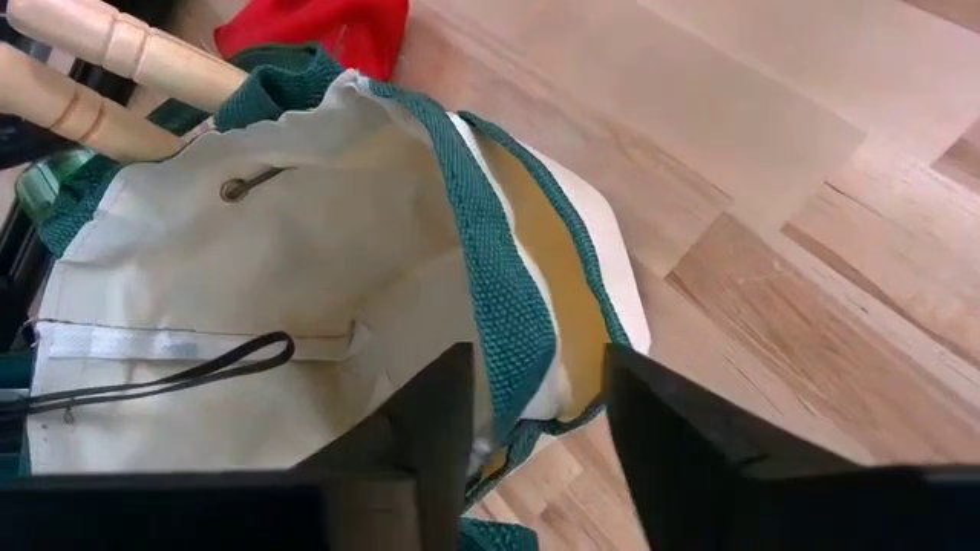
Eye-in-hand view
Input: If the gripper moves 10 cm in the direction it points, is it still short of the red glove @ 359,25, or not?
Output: Yes.
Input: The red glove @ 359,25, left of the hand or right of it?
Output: Going by the photo, left.
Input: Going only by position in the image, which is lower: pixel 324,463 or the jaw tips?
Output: In the image, pixel 324,463 appears lower than the jaw tips.
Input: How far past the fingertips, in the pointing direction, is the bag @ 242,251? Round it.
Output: About 9 cm, forward only.
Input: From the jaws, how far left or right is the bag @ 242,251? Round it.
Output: Approximately 11 cm left.
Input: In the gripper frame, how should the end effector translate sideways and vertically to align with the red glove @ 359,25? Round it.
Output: Move the gripper 9 cm left and 9 cm up.
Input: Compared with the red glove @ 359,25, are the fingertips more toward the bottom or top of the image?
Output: The fingertips are closer to the bottom edge than the red glove @ 359,25.
